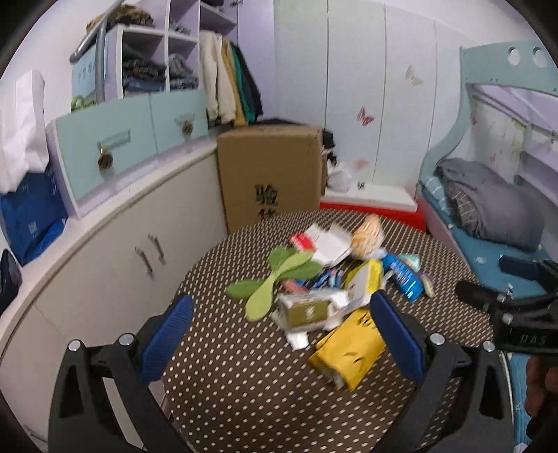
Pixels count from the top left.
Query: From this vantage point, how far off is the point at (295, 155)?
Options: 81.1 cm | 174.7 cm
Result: 81.1 cm
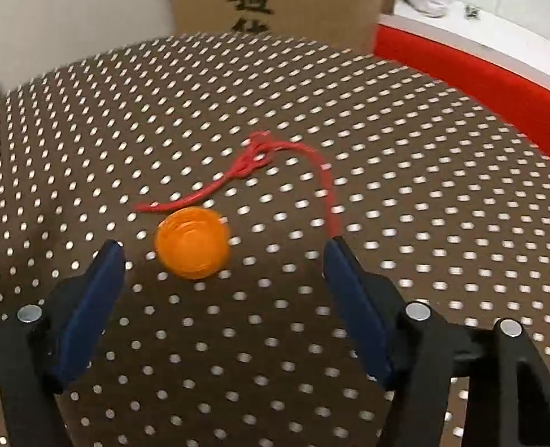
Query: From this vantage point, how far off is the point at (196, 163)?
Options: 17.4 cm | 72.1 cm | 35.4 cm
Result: 17.4 cm
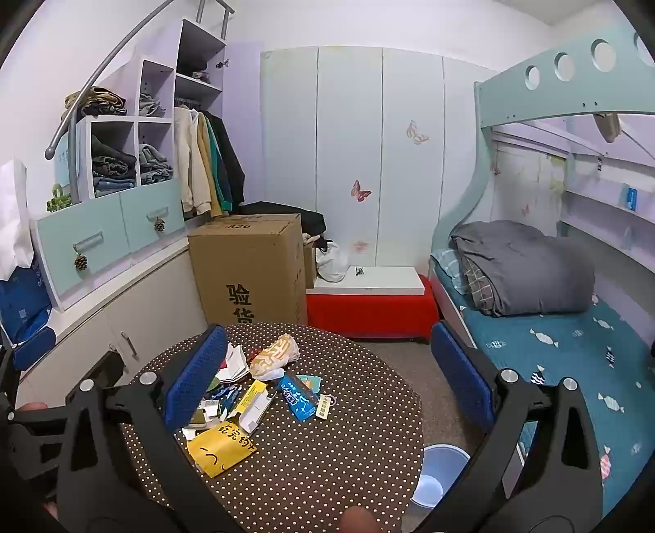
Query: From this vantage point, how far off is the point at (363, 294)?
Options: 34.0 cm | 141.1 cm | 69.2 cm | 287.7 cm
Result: 141.1 cm
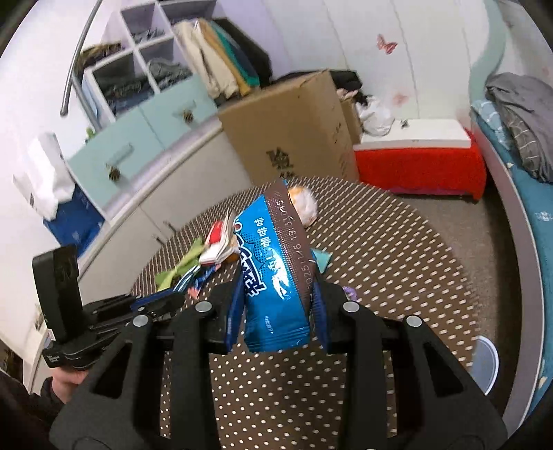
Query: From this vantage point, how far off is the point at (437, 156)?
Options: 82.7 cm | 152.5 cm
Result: 82.7 cm
